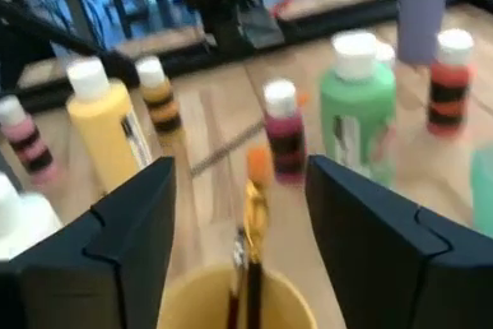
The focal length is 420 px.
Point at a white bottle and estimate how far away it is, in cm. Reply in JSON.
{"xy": [13, 219], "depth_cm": 21.9}
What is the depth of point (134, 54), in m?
0.705
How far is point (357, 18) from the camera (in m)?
0.612
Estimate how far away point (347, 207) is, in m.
0.083
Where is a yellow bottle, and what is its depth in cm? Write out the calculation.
Pixel: (101, 109)
Endpoints: (79, 132), (131, 108)
Size in the image = sqrt((131 - 79)**2 + (132 - 108)**2) = 57 px
Real size ~ 4.4 cm
Distance = focal length * real size / size in the image = 420 * 4.4 / 57 = 32.4 cm
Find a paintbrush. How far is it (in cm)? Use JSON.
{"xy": [242, 260], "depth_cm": 19.9}
